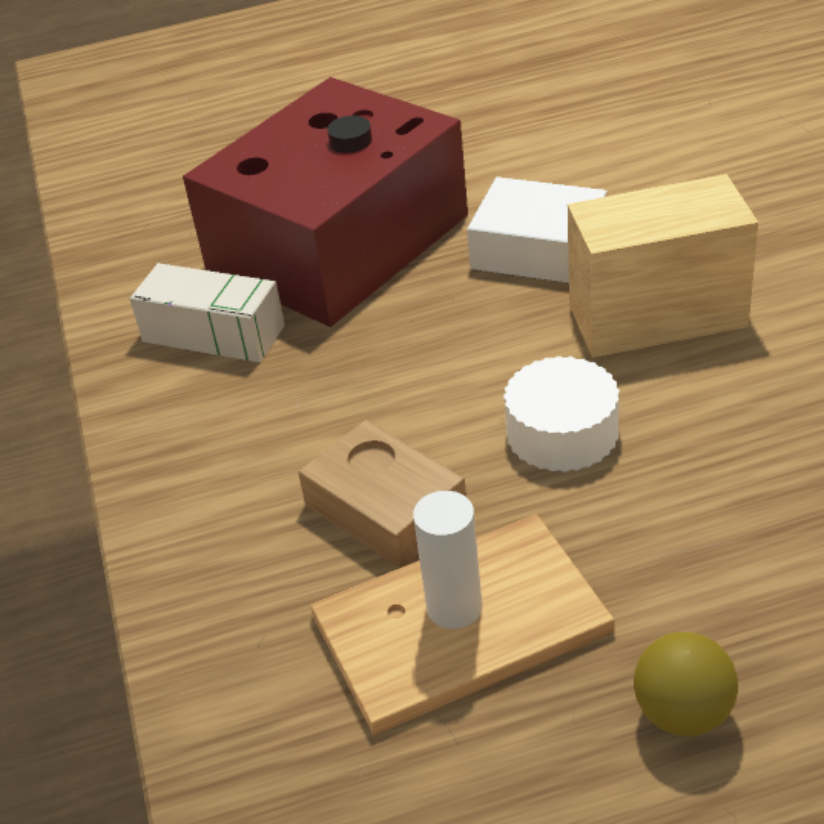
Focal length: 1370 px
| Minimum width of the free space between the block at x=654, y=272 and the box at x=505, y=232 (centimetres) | 1.6 |
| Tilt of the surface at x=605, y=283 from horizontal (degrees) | 90 |
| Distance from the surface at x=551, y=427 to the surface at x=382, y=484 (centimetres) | 9.0 |
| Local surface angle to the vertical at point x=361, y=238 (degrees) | 0 |
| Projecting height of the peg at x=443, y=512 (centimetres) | 6.3 |
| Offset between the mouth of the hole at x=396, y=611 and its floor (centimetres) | 0.3 |
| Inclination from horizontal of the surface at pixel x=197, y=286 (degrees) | 0 |
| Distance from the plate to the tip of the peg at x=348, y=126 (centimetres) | 1.0 |
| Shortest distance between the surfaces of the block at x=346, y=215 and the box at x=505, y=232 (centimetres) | 2.0 |
